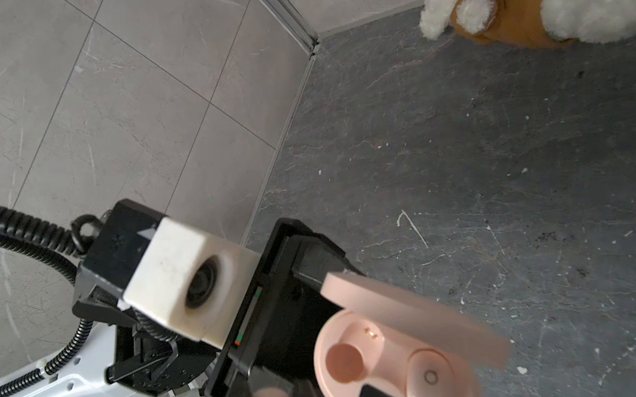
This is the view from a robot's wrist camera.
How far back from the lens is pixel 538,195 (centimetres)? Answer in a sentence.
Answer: Looking through the camera, pixel 538,195 is about 41.7 centimetres away.
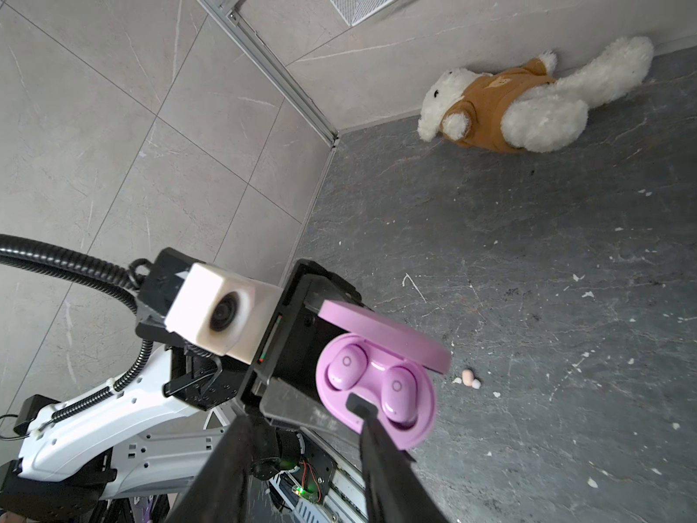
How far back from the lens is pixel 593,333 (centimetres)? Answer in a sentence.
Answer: Looking through the camera, pixel 593,333 is about 41.2 centimetres away.
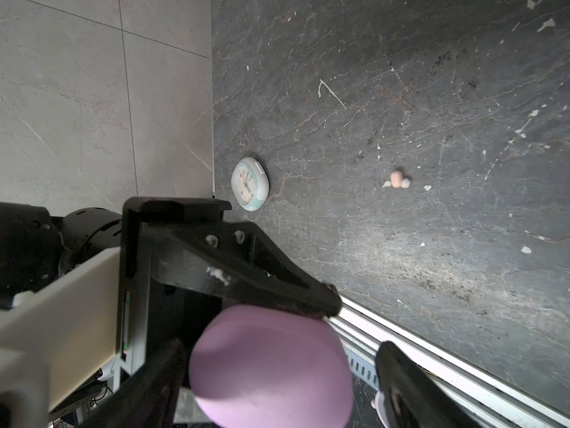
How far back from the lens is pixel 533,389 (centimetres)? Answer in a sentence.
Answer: Looking through the camera, pixel 533,389 is about 27.1 centimetres away.
